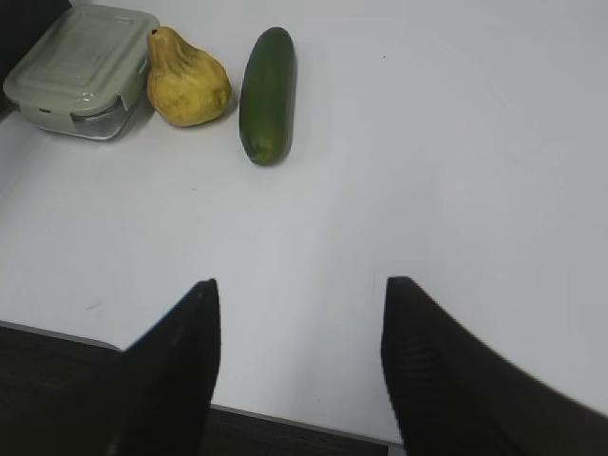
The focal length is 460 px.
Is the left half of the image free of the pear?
no
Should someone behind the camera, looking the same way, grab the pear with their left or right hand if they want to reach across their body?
right
